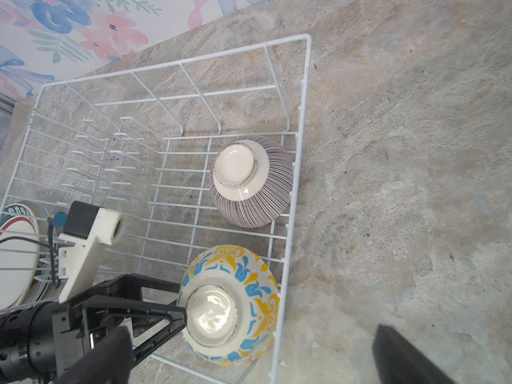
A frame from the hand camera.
Against the bare dish rack seen at (x=126, y=133), in depth from the camera, the bowl seen at (x=228, y=296) is closer.
Left/right direction to push the bare dish rack seen at (x=126, y=133) to the bowl seen at (x=228, y=296): right.
Vertical direction in the photo, the bowl seen at (x=228, y=296) to the bare dish rack seen at (x=126, y=133): up.
